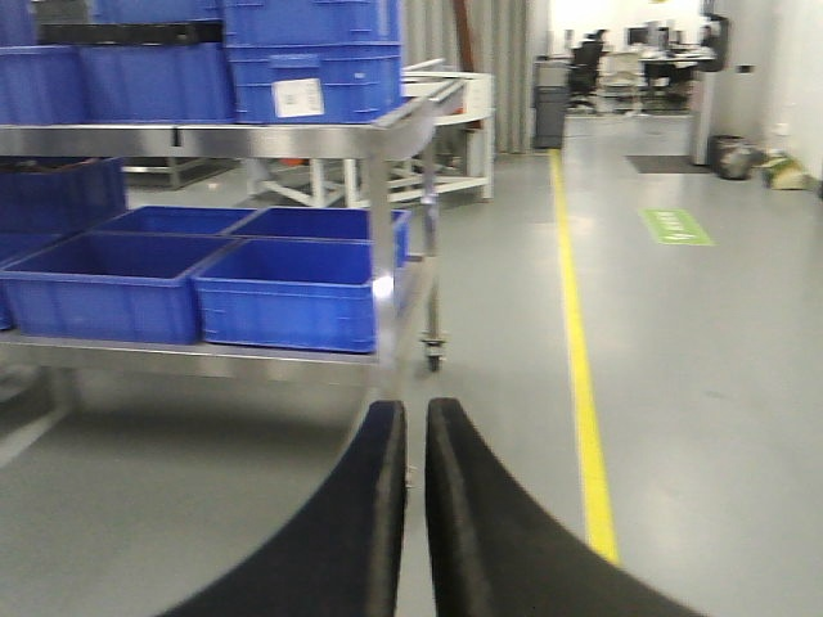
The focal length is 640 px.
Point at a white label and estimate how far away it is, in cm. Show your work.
Pixel: (298, 97)
Endpoints: (273, 100), (322, 96)
Size in the image = sqrt((322 - 273)^2 + (100 - 96)^2) = 49 px
Physical size: about 10.9 cm
Depth = focal length * physical size / size in the image = 640 * 10.9 / 49 = 142.4 cm
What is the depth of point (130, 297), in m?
1.459
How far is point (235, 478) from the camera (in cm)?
163.1
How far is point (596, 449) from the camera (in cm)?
171.3
